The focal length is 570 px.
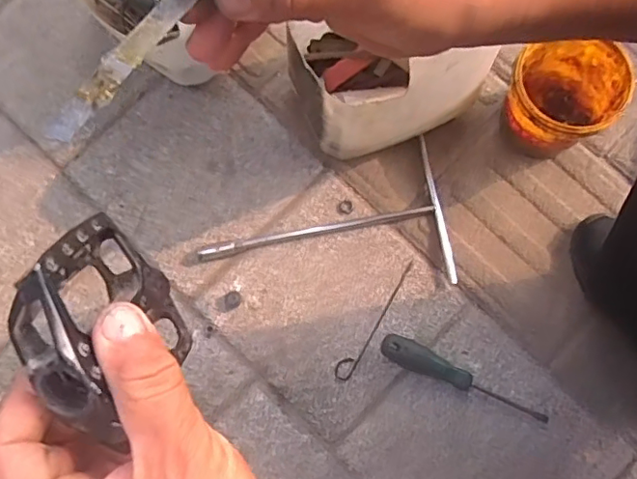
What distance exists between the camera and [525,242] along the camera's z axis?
0.70m

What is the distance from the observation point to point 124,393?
0.22 m

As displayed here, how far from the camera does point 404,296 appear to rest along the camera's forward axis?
703mm

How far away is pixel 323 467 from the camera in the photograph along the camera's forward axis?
26.18 inches

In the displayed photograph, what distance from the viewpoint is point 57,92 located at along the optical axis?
75.5cm

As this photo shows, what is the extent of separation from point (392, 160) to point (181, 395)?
547mm

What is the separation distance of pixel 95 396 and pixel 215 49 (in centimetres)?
16.0

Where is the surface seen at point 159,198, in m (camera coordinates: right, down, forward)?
(-0.206, -0.053, 0.735)

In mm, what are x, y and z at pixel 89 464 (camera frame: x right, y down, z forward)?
(-102, 101, 253)

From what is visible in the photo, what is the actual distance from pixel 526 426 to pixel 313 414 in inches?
9.85

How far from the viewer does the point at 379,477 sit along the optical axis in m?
0.66

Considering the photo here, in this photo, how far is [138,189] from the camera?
2.424ft

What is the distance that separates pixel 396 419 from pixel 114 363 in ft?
1.65

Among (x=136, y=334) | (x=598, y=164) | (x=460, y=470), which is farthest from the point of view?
(x=598, y=164)

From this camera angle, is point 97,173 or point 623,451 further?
point 97,173

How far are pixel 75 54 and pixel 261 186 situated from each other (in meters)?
0.31

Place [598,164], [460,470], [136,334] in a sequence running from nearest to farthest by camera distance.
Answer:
[136,334] < [460,470] < [598,164]

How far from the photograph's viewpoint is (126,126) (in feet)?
2.47

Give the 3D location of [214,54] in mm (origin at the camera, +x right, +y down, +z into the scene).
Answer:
(-48, -86, 265)

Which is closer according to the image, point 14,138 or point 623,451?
point 623,451

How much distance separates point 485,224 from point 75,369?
0.58 metres

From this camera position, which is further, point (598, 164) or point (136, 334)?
point (598, 164)

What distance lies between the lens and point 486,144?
73.0 cm
